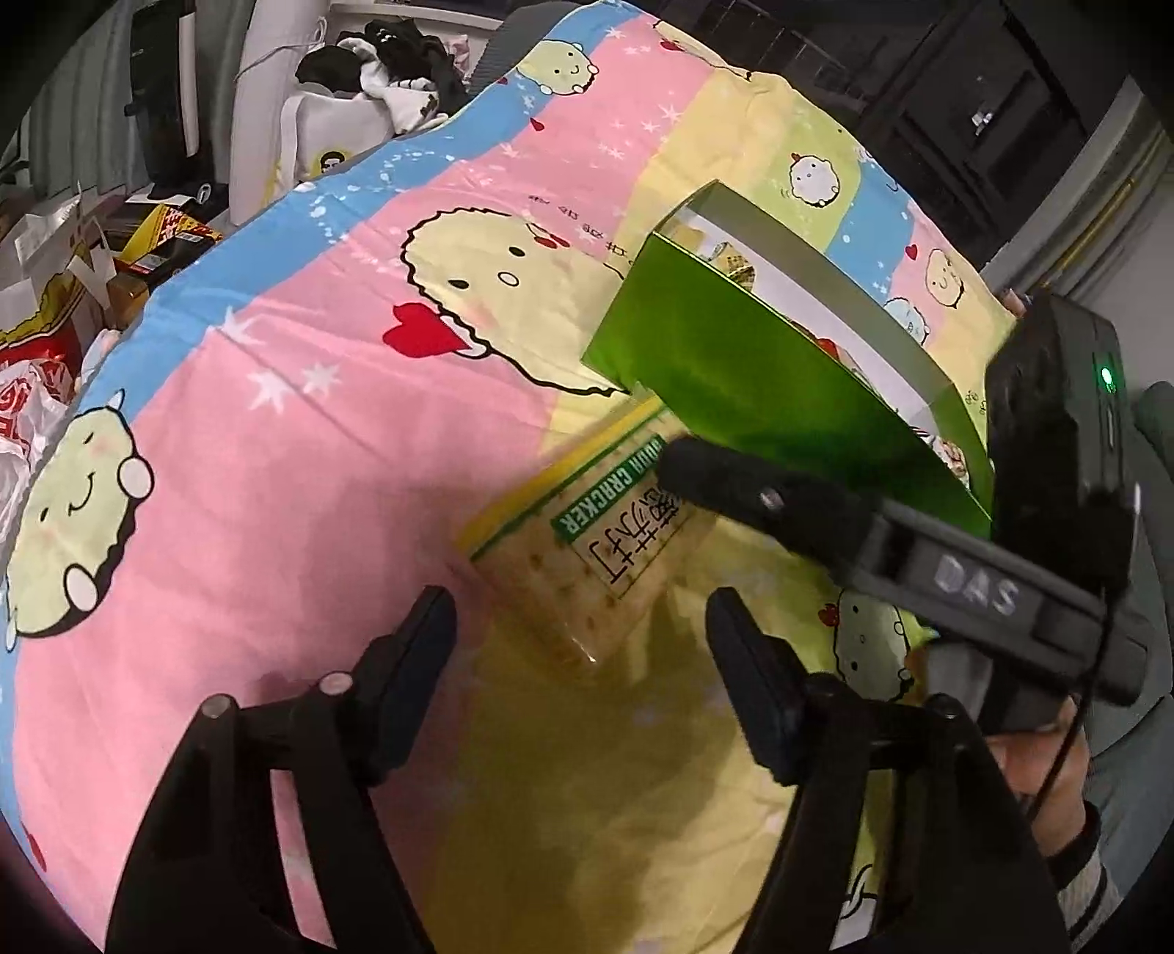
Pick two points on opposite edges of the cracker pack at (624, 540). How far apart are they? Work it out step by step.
Physical size ≈ 5.1 cm
Edge pixels: (549, 466), (666, 582)
Size in pixels = √((666 − 549)² + (582 − 466)²) = 165 px
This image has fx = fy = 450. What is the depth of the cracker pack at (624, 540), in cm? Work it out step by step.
Distance from the camera = focal length × physical size ÷ size in pixels = 450 × 5.1 ÷ 165 = 13.9 cm
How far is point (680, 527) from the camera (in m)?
0.152
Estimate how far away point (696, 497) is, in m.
0.121
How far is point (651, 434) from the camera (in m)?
0.164
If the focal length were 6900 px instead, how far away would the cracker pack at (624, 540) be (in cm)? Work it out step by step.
Distance from the camera = focal length × physical size ÷ size in pixels = 6900 × 5.1 ÷ 165 = 213.3 cm
